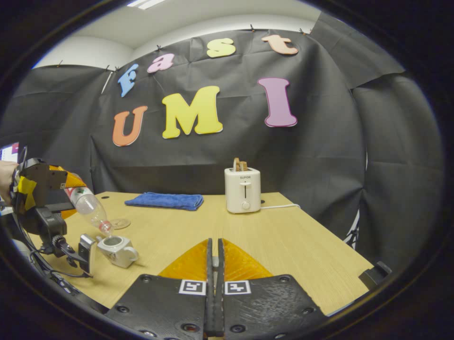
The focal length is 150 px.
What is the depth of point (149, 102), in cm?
83.8
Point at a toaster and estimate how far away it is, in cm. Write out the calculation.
Position in the image: (242, 190)
Edge pixels: (225, 190), (260, 189)
Size in the image = √((260 - 225)² + (190 - 189)²) = 35 px
Real size ≈ 12.4 cm
Depth = focal length · real size / size in the image = 150 · 12.4 / 35 = 53.1 cm
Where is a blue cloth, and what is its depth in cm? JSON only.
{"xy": [164, 200], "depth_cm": 63.0}
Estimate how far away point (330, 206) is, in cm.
58.6
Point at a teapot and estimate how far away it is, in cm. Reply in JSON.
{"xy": [117, 250], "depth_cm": 18.7}
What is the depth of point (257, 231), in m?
0.38
